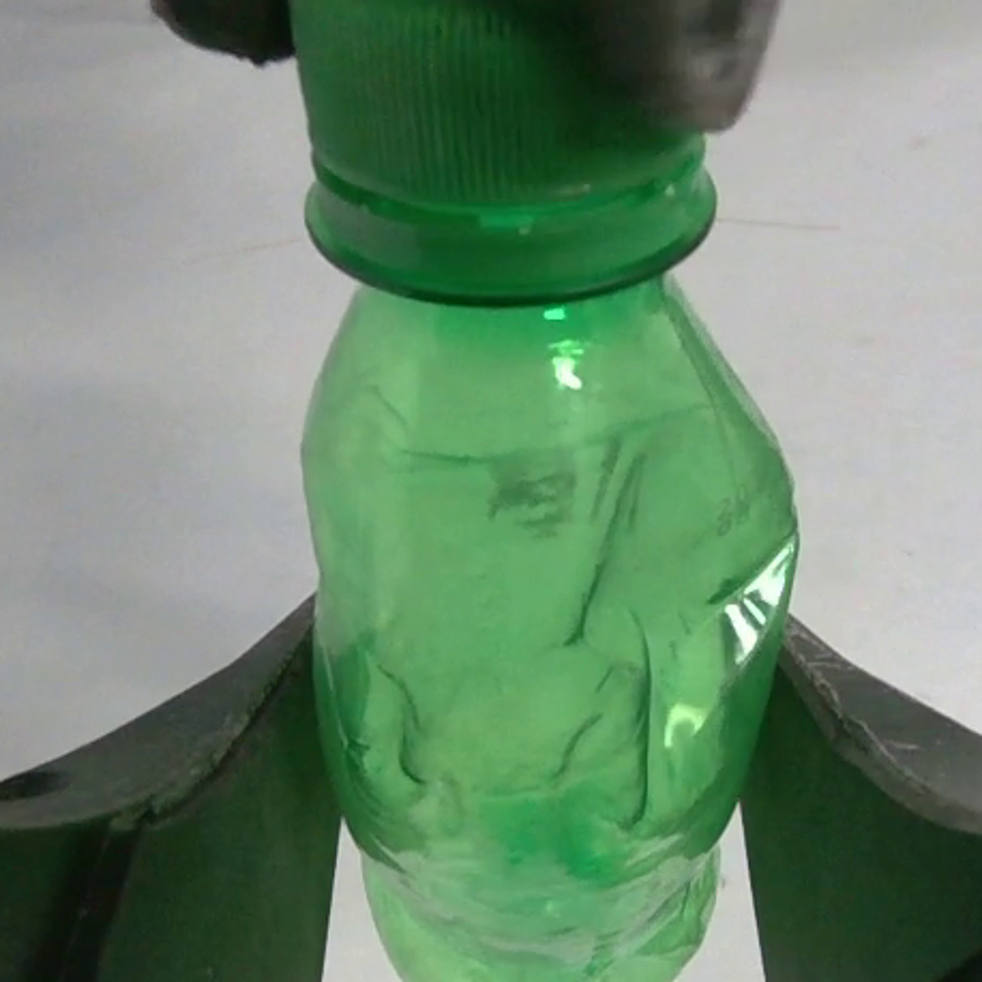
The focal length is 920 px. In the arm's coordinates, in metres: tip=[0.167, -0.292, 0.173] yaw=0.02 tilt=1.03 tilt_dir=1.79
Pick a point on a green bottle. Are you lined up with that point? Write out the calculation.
Green bottle: pixel (545, 477)
Going straight down, the gripper lands at: (552, 604)
Offset right in the image ≈ 0.024 m
Offset up in the image ≈ 0.011 m
Image right, in the arm's axes = (cos(yaw), sin(yaw)) = (cos(0.02), sin(0.02)) = (1.000, 0.020)
Image up, in the arm's axes = (-sin(yaw), cos(yaw)) = (-0.020, 1.000)
Move = offset right × image right + offset up × image up = 0.024 × (1.000, 0.020) + 0.011 × (-0.020, 1.000) = (0.024, 0.011) m
New position = tip + move = (0.167, -0.292) + (0.024, 0.011) = (0.191, -0.281) m
Distance to move = √(0.024² + 0.011²) = 0.026 m
Lined up (within 0.02 m)? 0.026 ≥ 0.02, so no
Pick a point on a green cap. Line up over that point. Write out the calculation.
Green cap: pixel (507, 191)
Going straight down, the gripper lands at: (552, 604)
Offset right in the image ≈ 0.028 m, after correcting for the viewing angle (in raw pixels, the point is left of the landing spot)
Offset up in the image ≈ 0.027 m
Image right, in the arm's axes = (cos(yaw), sin(yaw)) = (cos(0.02), sin(0.02)) = (1.000, 0.020)
Image up, in the arm's axes = (-sin(yaw), cos(yaw)) = (-0.020, 1.000)
Move = offset right × image right + offset up × image up = 0.028 × (1.000, 0.020) + 0.027 × (-0.020, 1.000) = (0.027, 0.028) m
New position = tip + move = (0.167, -0.292) + (0.027, 0.028) = (0.194, -0.264) m
Distance to move = √(0.027² + 0.028²) = 0.039 m
Lined up before the move (within 0.02 m)? 0.039 ≥ 0.02, so no
